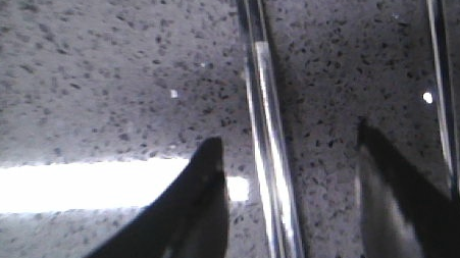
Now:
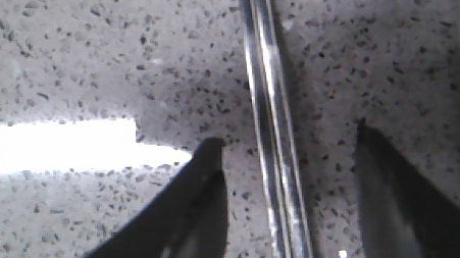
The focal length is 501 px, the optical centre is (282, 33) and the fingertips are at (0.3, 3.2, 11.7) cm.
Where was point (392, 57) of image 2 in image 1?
[360, 51]
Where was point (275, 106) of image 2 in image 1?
[266, 94]
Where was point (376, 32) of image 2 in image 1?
[347, 31]
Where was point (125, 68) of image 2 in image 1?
[144, 63]
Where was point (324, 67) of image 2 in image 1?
[306, 60]
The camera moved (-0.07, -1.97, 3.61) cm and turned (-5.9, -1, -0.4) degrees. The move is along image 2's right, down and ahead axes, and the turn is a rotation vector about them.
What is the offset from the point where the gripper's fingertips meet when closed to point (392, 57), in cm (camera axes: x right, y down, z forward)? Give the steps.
Match in image 1: (360, 51)
Lens distortion: small
With the camera's turn undone = (360, 51) rotated by (5.9, 1, 0.4) degrees = (369, 0)
Shift in y = 0 - 57 = -57 px
Pixels from centre = 0 - 33 = -33 px
Depth = (focal length × move down - pixels from centre × move ahead) / shift = (501 × (-1.97) - (-33) × 3.61) / (-57) = (-986.97 - (-119.13)) / (-57) = -867.84 / (-57) = 15.2 cm
Right of the camera = (x - centre x) × depth / focal length = (392 - 282) × 15.2 / 501 = 3.3 cm
Down from the camera = (y - centre y) × depth / focal length = (57 - 33) × 15.2 / 501 = 0.7 cm
Offset = (right, down, depth) - fingertips = (3.3, 0.7, 15.2) - (0.3, 3.2, 11.7) = (3.0, -2.5, 3.5) cm
Between the fingers? no
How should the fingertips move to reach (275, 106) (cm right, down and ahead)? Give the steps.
Match in image 1: (266, 94)
Lens distortion: small
With the camera's turn undone = (266, 94) rotated by (5.9, 1, 0.4) degrees = (275, 42)
Shift in y = 42 - 106 = -64 px
Pixels from centre = 42 - 33 = 9 px
Depth = (focal length × move down - pixels from centre × move ahead) / shift = (501 × (-1.97) - 9 × 3.61) / (-64) = (-986.97 - 32.49) / (-64) = -1019.46 / (-64) = 15.9 cm
Right of the camera = (x - centre x) × depth / focal length = (275 - 282) × 15.9 / 501 = -0.2 cm
Down from the camera = (y - centre y) × depth / focal length = (106 - 33) × 15.9 / 501 = 2.3 cm
Offset = (right, down, depth) - fingertips = (-0.2, 2.3, 15.9) - (0.3, 3.2, 11.7) = (-0.5, -0.9, 4.2) cm
Between the fingers? no
